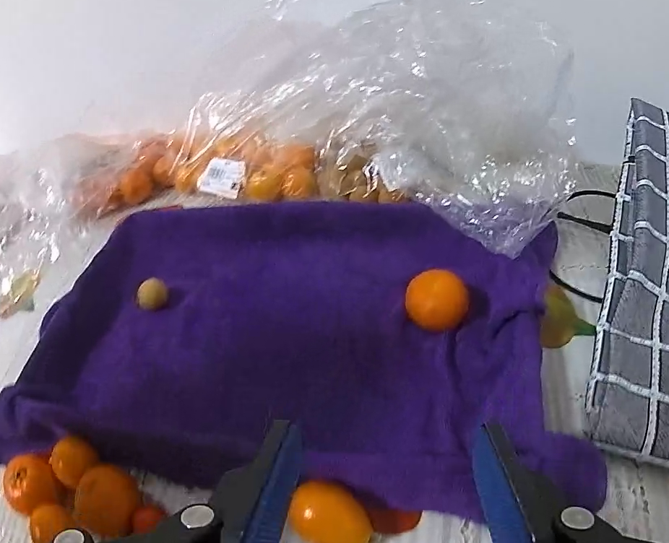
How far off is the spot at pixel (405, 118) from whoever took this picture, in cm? The spot at pixel (405, 118) sits about 34.3 centimeters away.
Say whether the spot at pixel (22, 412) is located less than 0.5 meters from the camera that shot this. Yes
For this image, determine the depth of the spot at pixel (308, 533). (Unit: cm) Around 17.8 centimeters.
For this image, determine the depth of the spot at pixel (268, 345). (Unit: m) Its depth is about 0.286 meters.
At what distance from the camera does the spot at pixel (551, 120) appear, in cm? It's 26.0 centimeters away.
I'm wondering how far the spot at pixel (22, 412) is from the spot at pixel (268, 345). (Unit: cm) Estimated: 18.0 centimeters.
